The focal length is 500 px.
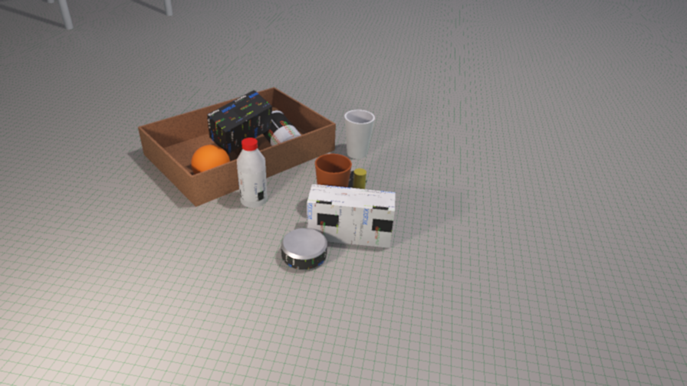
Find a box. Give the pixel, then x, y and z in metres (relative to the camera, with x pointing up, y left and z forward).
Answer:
(239, 121), at (0.155, 0.224, 1.080)

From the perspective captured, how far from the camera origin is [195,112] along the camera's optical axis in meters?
1.232

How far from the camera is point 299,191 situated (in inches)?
43.57

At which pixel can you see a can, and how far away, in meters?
(304, 249), 0.904 meters

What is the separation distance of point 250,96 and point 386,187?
36.9 centimetres

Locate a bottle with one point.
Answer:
(251, 175)

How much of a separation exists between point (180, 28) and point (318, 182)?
1252 millimetres

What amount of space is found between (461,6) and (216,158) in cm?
173.6

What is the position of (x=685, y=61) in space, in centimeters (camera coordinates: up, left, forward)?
(49.7, -129.0, 188.8)

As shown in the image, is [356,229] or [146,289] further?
[356,229]

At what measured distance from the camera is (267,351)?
0.767 meters

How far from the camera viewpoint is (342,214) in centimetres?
93.2

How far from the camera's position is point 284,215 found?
103.5 centimetres

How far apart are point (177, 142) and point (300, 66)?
60.1cm

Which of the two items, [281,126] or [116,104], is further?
[116,104]

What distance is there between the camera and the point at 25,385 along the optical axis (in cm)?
70.3

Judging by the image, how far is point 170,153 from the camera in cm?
120.2

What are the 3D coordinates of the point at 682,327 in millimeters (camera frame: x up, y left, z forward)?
(-227, -571, 842)

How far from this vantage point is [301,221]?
40.21 inches

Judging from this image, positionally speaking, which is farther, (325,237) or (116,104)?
(116,104)
